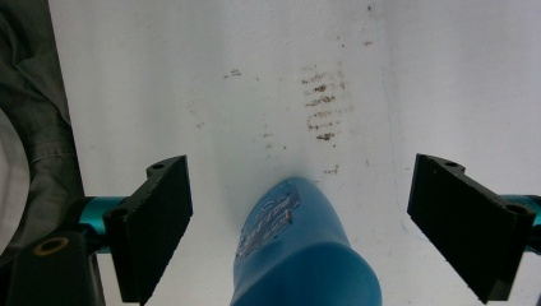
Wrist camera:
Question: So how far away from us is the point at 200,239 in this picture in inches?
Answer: approximately 10.7 inches

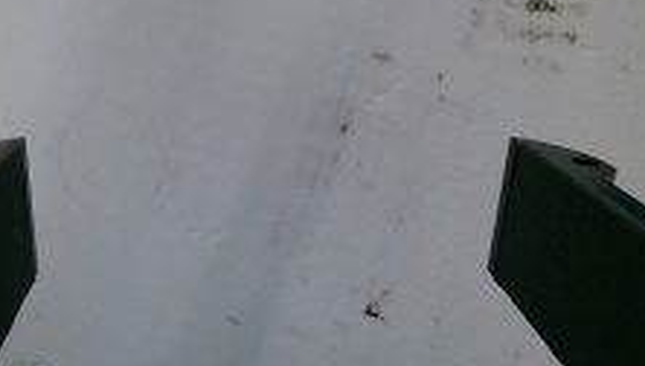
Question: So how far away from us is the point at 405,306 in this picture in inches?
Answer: approximately 10.4 inches

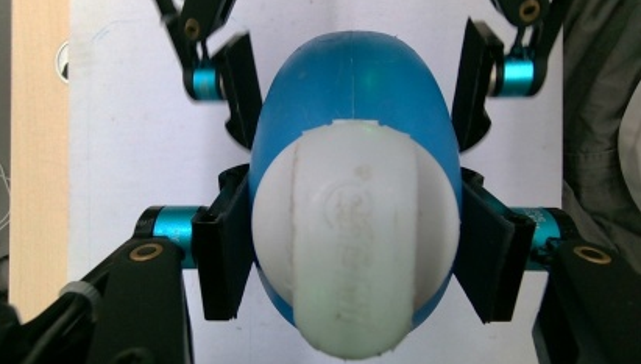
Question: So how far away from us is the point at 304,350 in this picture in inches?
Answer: approximately 13.3 inches

